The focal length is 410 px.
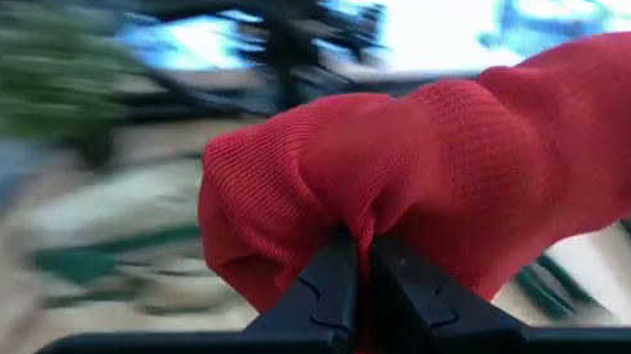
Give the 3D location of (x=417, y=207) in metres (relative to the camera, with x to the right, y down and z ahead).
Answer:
(0.025, 0.008, 0.102)

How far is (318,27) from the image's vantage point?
0.432 m

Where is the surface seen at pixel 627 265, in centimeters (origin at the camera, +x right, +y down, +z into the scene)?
(30.6, 8.7, 39.3)

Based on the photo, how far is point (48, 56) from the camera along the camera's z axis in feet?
1.426

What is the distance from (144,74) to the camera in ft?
1.963

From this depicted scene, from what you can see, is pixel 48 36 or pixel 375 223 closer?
pixel 375 223

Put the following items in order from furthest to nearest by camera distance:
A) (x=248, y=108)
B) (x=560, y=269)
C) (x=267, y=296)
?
(x=248, y=108), (x=560, y=269), (x=267, y=296)

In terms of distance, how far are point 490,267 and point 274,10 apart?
368mm

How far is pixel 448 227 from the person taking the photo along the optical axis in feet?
0.350

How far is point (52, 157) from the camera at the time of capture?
0.601m

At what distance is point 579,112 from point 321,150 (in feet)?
0.240

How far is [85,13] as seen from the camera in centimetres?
48.8

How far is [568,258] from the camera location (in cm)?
40.5

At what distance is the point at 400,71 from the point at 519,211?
63.1 centimetres

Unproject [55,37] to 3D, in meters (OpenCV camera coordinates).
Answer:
(-0.279, -0.150, 0.442)

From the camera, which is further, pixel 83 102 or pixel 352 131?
pixel 83 102

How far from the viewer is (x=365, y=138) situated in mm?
105

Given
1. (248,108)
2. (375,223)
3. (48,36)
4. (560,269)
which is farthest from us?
(248,108)

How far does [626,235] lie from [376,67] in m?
0.451

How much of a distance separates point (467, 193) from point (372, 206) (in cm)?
2.6

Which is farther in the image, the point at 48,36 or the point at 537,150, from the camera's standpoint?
the point at 48,36

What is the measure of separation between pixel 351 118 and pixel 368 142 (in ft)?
0.053

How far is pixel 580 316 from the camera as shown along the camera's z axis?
355mm
